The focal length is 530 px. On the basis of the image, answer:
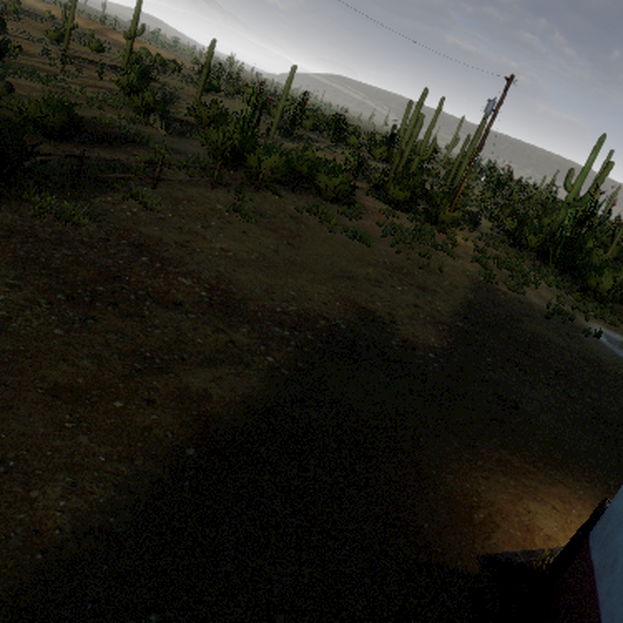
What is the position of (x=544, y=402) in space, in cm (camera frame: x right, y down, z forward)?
(474, 181, 1077)

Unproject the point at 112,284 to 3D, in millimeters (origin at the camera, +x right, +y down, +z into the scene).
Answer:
(-3246, -478, 8854)

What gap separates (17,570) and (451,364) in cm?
828

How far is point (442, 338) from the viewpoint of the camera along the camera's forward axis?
12.0 meters

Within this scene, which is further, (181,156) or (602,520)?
(181,156)

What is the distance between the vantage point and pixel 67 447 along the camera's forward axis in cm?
529

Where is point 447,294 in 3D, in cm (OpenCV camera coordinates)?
(425, -58, 1629)

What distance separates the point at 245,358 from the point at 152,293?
90.1 inches

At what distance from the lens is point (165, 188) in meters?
15.3

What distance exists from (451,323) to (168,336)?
8129 mm

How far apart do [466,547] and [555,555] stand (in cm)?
105

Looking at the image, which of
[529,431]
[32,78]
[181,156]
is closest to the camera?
[529,431]

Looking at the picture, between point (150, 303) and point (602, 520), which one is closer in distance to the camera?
point (602, 520)

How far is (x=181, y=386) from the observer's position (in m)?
6.72

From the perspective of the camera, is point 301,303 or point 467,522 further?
point 301,303

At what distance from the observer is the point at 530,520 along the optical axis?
679 centimetres

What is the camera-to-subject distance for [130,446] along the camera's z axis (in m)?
5.58

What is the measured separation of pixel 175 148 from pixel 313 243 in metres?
9.08

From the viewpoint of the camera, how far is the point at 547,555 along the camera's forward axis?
5.90 meters

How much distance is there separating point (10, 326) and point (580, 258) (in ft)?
91.1

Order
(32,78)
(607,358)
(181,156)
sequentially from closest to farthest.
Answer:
(607,358)
(181,156)
(32,78)

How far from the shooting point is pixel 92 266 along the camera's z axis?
9255 mm

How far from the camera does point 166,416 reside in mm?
6167
